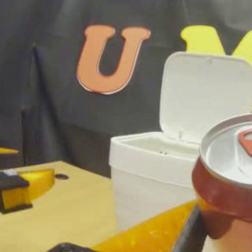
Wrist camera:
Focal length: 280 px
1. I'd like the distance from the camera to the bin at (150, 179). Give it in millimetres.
around 400 mm
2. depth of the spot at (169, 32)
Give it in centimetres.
around 94.5 cm
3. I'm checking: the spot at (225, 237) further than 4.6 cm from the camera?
yes
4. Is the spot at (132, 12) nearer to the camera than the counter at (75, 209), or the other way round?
the counter at (75, 209)
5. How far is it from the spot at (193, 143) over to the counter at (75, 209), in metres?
around 0.437 m
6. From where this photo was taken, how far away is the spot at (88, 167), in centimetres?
around 112.5 cm
